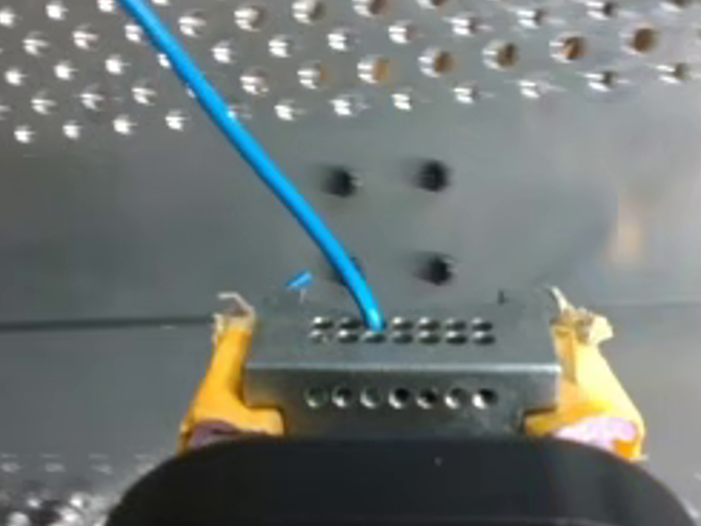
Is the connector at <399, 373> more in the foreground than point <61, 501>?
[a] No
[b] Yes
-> b
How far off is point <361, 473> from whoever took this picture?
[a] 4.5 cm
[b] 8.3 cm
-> b
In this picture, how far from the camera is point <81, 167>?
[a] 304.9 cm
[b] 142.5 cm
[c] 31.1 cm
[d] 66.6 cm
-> c
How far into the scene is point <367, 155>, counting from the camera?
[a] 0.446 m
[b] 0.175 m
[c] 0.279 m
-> c
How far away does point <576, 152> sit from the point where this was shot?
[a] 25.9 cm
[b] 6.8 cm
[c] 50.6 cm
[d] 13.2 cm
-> a
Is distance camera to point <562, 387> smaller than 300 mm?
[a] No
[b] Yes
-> b
